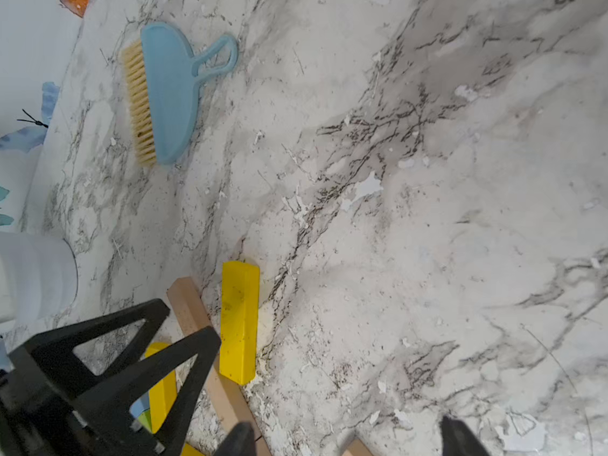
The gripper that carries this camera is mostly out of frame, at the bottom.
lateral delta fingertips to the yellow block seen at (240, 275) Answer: 79 mm left
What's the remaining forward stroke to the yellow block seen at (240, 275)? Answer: about 178 mm
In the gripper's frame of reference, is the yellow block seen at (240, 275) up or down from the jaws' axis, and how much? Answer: 63 mm down
